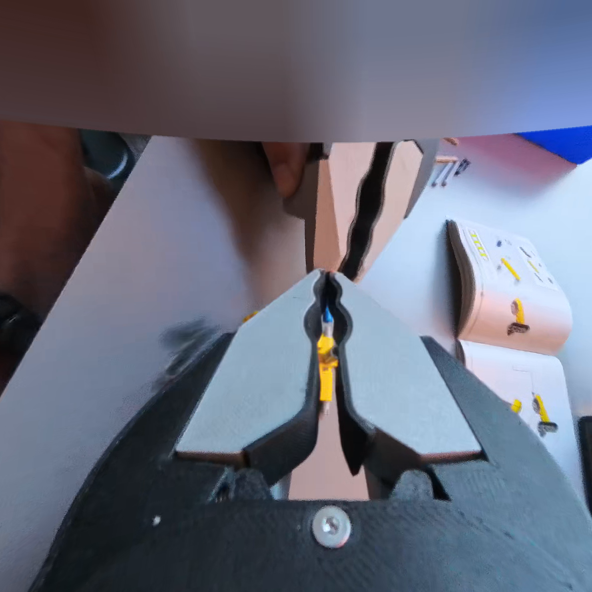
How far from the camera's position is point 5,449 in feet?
0.530

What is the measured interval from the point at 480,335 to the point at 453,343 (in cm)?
2.4

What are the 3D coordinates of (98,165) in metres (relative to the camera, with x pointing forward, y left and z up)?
(0.934, 0.514, 0.345)

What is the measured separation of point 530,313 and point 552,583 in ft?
0.844

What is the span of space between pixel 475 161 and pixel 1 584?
0.446 m

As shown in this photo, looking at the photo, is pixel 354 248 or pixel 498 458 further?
pixel 354 248

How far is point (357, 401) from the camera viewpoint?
2.88 inches

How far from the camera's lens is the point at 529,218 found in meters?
0.316

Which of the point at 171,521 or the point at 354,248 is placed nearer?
the point at 171,521

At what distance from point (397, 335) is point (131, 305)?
0.162 meters

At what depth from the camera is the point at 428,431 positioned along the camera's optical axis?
0.213ft

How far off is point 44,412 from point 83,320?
0.157 ft

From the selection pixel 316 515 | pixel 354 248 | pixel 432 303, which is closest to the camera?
pixel 316 515

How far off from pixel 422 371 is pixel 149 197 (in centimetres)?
20.9

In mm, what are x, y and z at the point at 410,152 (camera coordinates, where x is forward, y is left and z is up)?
(171, -64, 78)

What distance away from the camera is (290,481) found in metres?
0.180

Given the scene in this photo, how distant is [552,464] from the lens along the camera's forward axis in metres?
0.057

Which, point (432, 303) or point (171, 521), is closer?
point (171, 521)

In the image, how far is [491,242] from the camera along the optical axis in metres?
0.270

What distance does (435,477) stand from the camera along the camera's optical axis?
2.25 inches

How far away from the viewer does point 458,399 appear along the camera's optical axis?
0.234 ft

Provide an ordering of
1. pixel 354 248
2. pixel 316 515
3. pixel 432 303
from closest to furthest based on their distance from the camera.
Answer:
pixel 316 515
pixel 354 248
pixel 432 303

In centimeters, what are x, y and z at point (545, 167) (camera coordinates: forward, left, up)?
(35.5, -29.8, 15.2)
